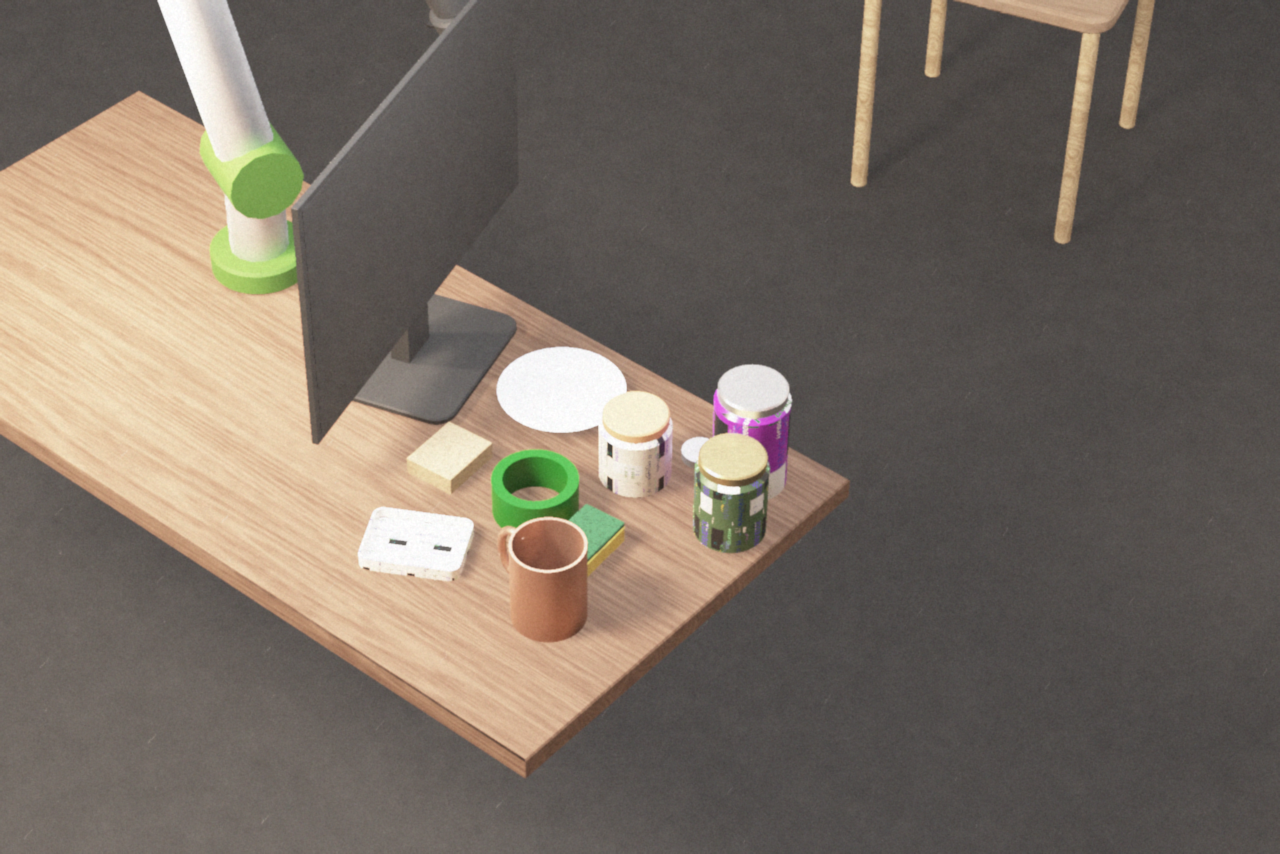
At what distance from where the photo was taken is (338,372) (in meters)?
3.166

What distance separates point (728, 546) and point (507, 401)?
361mm

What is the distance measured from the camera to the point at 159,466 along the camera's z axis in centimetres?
326.1

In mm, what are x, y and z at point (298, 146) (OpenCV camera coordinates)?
(-617, -507, 4989)

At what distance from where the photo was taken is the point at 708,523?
3.135 meters

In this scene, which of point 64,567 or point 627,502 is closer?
point 627,502

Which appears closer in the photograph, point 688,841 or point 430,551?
point 430,551

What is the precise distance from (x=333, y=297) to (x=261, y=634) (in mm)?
1101

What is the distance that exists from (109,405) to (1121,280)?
203.0 centimetres

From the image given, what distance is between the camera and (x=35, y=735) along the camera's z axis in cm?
392.2

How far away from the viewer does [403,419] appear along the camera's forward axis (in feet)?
10.921

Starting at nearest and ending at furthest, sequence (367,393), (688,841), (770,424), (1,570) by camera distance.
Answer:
(770,424)
(367,393)
(688,841)
(1,570)

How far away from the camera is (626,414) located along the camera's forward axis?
10.462ft

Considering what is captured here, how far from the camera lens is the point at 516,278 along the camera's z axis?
471.1 cm

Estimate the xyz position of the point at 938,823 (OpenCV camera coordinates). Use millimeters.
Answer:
(413, 549, 3821)

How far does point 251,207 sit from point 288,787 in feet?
2.925

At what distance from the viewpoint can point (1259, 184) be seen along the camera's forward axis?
4.938 metres

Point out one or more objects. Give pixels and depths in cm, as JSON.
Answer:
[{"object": "mug", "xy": [546, 578], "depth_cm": 298.8}, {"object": "plate", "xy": [559, 389], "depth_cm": 336.7}]
